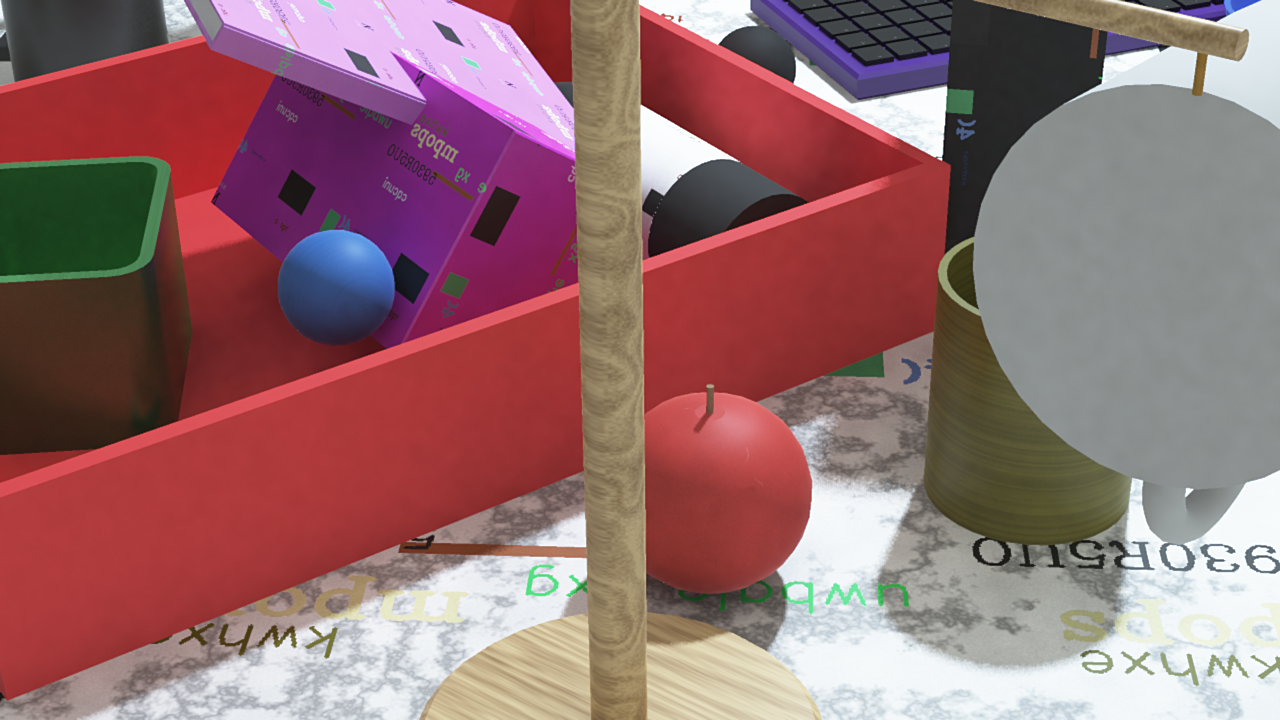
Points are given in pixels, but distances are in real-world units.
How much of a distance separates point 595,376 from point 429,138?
0.260m

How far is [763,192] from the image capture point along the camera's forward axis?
33.63 inches

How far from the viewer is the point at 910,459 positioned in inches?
31.59

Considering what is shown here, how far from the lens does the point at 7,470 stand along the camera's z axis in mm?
797

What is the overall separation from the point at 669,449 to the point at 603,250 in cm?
15.8

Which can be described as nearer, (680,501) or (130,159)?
(680,501)

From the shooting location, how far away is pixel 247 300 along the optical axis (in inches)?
35.65

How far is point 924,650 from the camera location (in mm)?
706

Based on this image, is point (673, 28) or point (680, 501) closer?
point (680, 501)

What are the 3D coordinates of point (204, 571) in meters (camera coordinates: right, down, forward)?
(-0.145, 0.070, 0.713)

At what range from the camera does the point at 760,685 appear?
2.196 feet

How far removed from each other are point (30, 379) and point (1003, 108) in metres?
0.388

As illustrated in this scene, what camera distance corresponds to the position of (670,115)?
0.989m

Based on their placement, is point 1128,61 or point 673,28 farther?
point 1128,61

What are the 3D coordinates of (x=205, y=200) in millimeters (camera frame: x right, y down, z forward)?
(-200, -73, 986)

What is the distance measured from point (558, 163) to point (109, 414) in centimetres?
19.2

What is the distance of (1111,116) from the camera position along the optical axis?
0.454 meters
